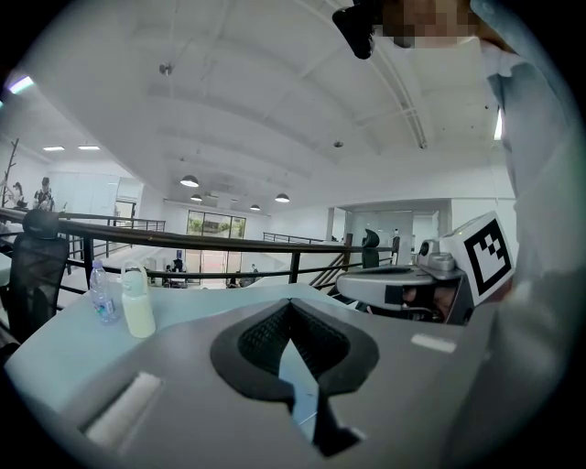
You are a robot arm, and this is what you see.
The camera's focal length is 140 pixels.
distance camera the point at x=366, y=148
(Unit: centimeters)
I'd estimate 329.8 centimeters.
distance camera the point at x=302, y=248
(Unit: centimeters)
I'd estimate 107.8 centimeters.
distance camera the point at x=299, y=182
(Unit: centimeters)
I'd estimate 578.9 centimeters.
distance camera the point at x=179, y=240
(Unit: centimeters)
I'd estimate 62.6 centimeters.
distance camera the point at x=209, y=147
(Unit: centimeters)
I'd estimate 359.2 centimeters.
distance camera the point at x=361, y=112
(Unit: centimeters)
I'd estimate 212.6 centimeters.
